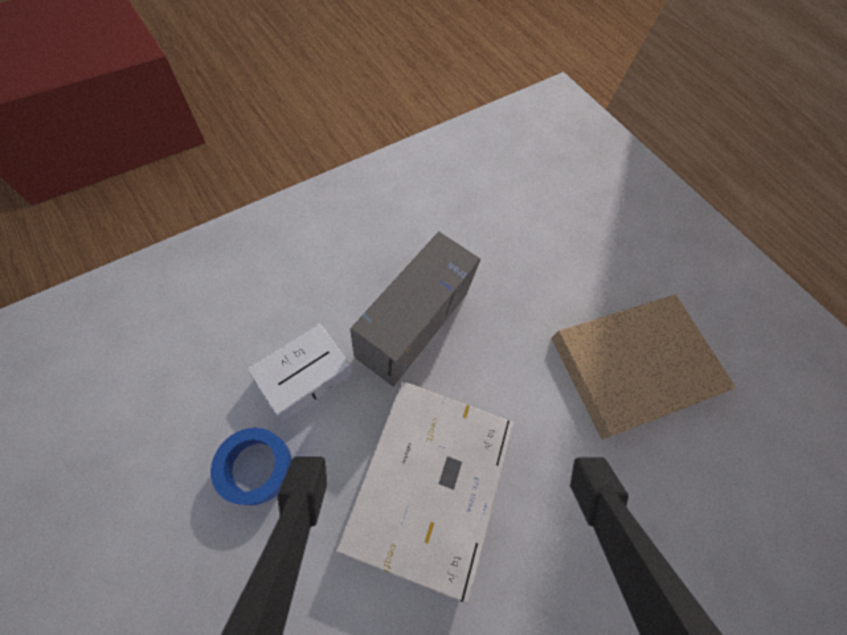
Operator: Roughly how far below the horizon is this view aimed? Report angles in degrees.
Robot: 65 deg
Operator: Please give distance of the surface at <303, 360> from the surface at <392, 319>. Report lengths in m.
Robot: 0.073 metres
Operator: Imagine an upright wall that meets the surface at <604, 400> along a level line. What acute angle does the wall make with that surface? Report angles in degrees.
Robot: 89 deg
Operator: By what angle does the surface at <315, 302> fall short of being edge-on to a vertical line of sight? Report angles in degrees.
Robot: 90 deg
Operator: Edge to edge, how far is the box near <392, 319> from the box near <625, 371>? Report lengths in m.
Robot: 0.079 metres
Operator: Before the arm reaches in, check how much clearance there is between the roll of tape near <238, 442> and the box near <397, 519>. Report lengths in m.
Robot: 0.049 metres
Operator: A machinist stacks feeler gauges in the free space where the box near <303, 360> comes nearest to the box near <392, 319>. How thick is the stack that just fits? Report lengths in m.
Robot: 0.008 metres
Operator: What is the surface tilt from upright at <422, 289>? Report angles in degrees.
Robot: 90 deg
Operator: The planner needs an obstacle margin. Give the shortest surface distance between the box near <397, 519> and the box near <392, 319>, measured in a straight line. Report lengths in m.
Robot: 0.006 metres
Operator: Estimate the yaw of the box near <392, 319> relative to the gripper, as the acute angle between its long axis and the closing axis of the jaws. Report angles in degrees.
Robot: 54 deg
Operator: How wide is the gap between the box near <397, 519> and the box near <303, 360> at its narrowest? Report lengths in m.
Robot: 0.039 metres
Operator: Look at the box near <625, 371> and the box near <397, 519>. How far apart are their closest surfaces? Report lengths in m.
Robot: 0.068 metres
